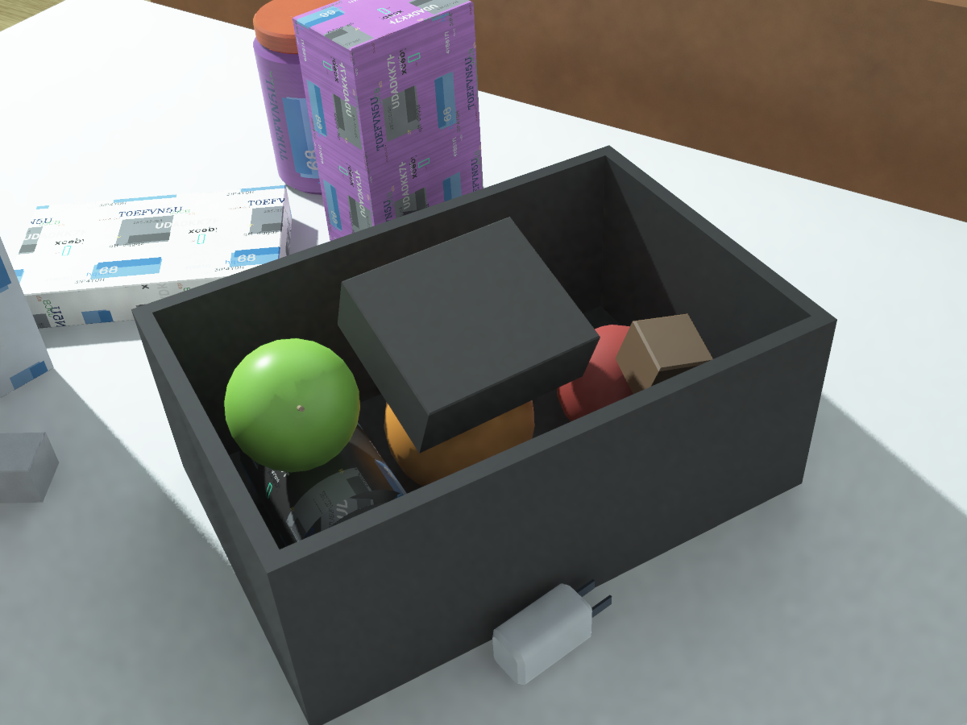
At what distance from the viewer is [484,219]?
650mm

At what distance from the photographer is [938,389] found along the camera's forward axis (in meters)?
0.68

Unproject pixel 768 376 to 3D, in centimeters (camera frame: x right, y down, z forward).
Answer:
(14.0, 0.7, 54.2)

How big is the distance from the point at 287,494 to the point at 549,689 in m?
0.16

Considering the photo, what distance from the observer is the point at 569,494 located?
0.52 m

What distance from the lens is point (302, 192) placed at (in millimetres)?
875

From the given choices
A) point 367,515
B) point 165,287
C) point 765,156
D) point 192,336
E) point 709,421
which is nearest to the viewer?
point 367,515

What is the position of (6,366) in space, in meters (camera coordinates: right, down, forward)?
(-0.303, 0.002, 0.701)

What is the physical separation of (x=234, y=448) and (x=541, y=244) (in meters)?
0.23

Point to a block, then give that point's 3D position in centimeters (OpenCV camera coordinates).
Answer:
(660, 350), at (9.2, -0.6, 57.1)

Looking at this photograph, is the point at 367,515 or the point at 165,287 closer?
the point at 367,515

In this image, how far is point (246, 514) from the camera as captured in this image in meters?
0.47

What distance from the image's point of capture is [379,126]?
0.71 metres

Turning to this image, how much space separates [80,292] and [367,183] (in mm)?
208

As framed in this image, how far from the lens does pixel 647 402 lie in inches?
19.91

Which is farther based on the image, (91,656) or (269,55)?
(269,55)

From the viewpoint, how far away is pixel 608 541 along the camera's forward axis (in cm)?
55.7

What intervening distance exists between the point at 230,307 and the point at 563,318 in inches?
7.16

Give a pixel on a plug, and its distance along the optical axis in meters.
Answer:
(545, 631), 0.526 meters
